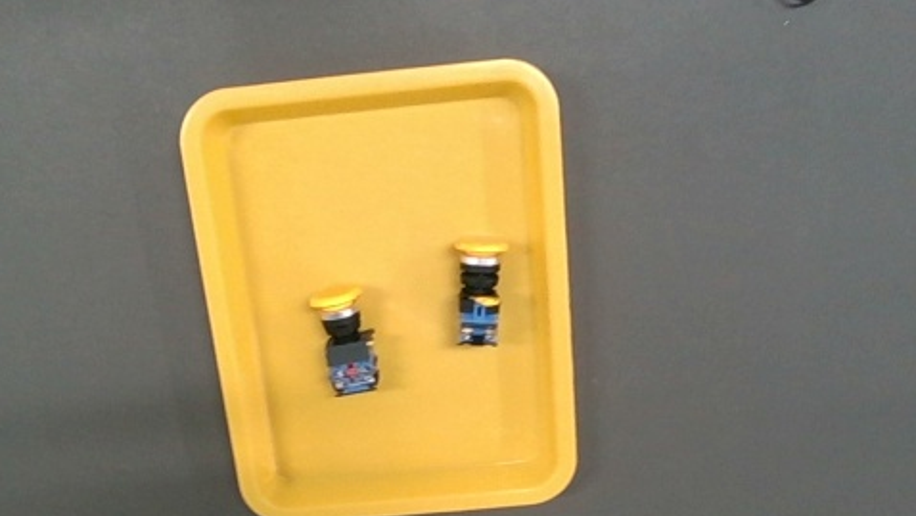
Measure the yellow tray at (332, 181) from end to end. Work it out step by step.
True size: about 33.4 cm
Edges: (364, 76), (404, 513)
Size in the image = sqrt((404 - 364)^2 + (513 - 76)^2) = 439 px
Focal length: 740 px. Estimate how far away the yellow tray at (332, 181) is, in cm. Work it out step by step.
Distance = focal length * true size / size in the image = 740 * 33.4 / 439 = 56.3 cm
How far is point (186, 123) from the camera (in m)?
0.516
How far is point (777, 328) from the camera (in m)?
0.573
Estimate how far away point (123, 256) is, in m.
0.575
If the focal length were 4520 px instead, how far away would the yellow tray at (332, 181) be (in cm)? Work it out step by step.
Distance = focal length * true size / size in the image = 4520 * 33.4 / 439 = 343.9 cm
